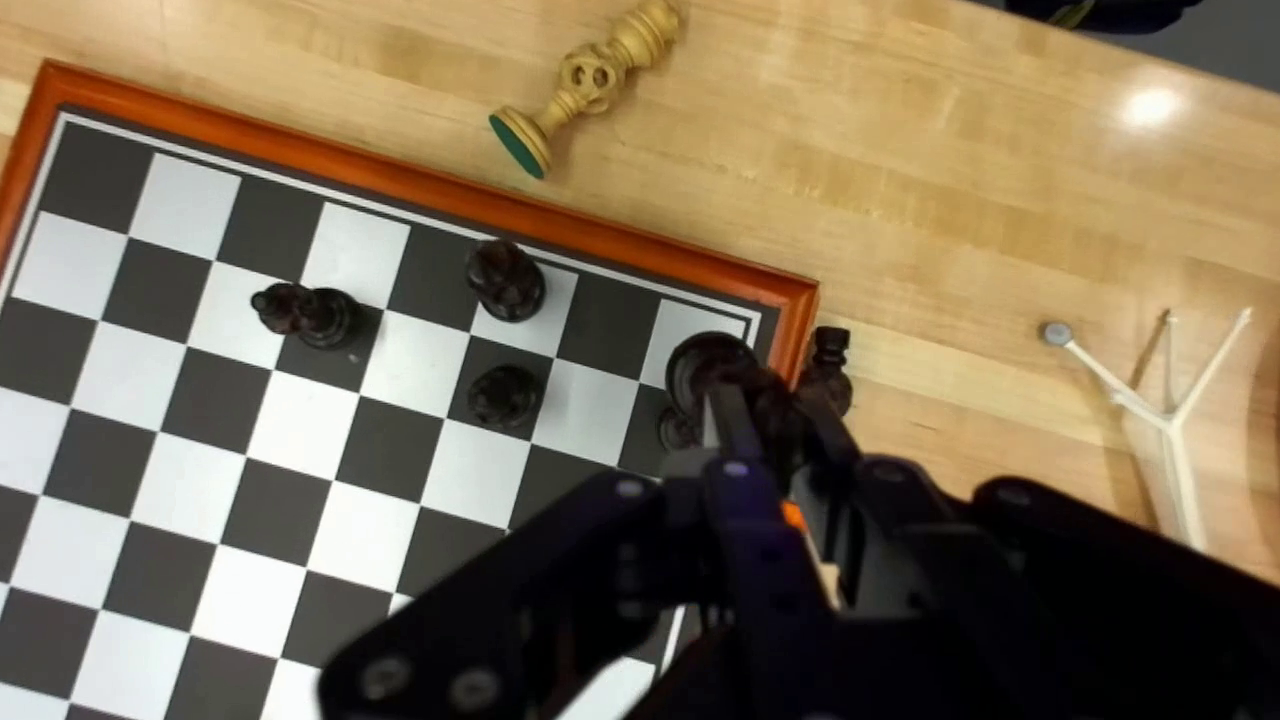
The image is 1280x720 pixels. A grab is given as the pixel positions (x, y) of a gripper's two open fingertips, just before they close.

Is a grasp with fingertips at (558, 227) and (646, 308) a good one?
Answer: No

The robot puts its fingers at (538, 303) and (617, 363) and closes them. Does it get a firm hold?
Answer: No

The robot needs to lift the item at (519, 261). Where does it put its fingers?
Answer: [[465, 249], [547, 306]]

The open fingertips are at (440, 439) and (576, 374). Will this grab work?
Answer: Yes

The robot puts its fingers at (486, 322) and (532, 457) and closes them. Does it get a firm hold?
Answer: No

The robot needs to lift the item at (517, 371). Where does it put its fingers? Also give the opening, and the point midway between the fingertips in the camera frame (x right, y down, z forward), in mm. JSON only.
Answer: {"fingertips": [[503, 447], [514, 347]], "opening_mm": 42, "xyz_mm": [-56, 15, 306]}

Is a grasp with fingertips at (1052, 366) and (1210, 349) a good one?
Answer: Yes

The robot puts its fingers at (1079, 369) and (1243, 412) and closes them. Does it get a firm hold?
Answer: No

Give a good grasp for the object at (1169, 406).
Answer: [[1049, 379], [1212, 465]]

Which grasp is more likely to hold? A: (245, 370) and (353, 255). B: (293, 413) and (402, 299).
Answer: A

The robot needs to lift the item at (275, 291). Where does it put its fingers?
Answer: [[282, 363], [315, 262]]

